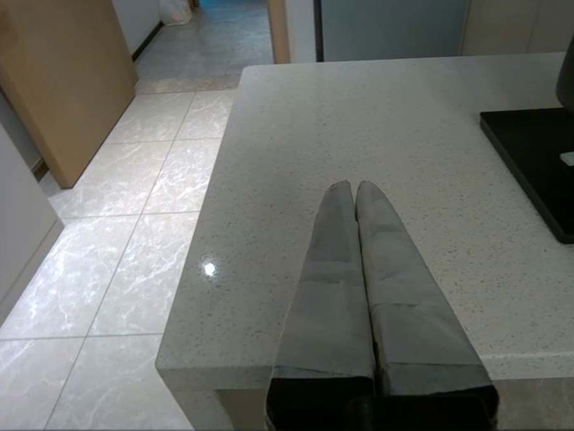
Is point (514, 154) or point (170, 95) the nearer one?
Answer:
point (514, 154)
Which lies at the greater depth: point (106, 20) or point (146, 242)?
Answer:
point (106, 20)
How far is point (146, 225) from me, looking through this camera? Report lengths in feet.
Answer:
6.0
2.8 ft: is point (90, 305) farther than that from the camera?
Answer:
yes
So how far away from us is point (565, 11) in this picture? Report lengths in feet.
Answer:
5.6
